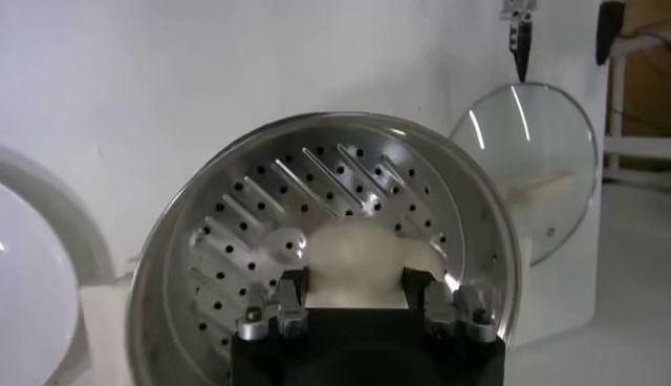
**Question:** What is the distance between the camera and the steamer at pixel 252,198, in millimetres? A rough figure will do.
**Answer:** 287 millimetres

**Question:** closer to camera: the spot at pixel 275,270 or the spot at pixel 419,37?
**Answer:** the spot at pixel 275,270

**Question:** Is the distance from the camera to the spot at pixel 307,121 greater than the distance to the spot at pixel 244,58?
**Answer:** no

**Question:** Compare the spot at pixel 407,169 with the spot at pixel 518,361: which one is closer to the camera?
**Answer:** the spot at pixel 407,169

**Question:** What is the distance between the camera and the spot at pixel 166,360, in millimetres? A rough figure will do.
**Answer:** 264 millimetres

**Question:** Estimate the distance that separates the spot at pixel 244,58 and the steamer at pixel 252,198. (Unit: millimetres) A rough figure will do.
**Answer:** 202 millimetres

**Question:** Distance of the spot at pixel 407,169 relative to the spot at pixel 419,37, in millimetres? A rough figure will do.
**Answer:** 227 millimetres

